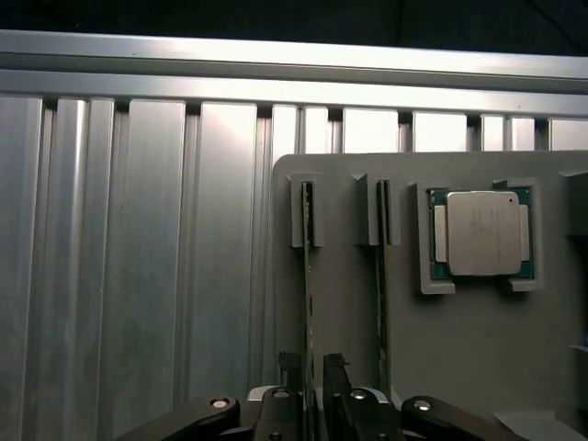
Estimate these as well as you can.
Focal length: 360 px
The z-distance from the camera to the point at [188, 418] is 9.3 cm.
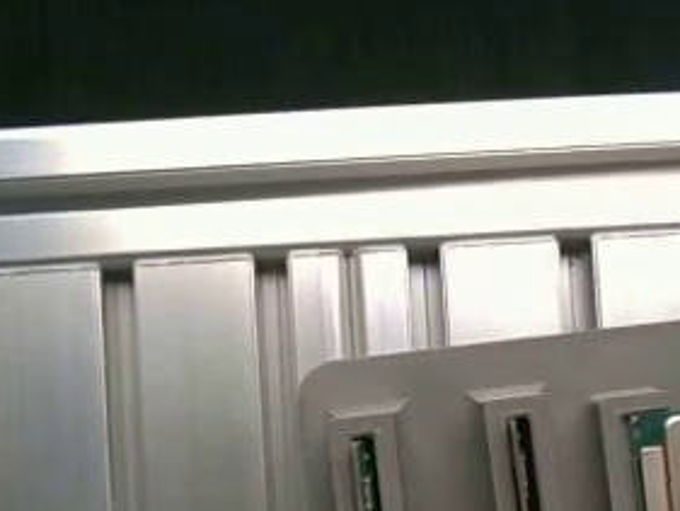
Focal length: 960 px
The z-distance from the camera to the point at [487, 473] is 23.0 cm.
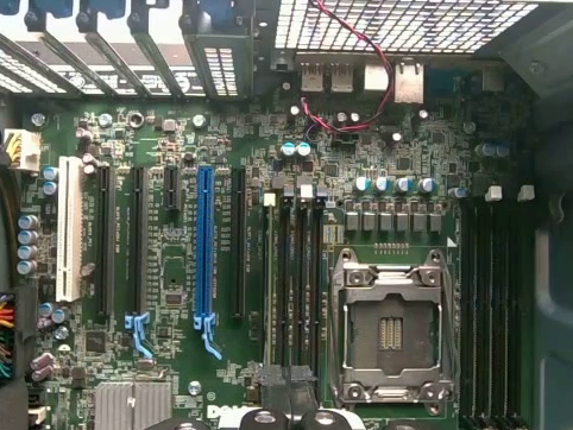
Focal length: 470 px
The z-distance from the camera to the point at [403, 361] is 29.8 cm.
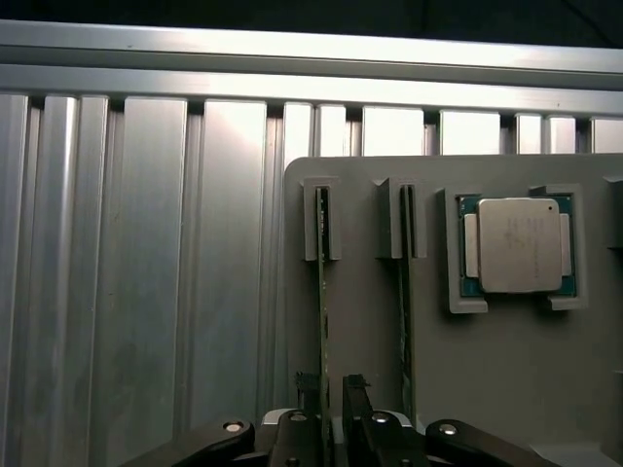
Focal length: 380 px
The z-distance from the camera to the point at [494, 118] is 19.5 cm.
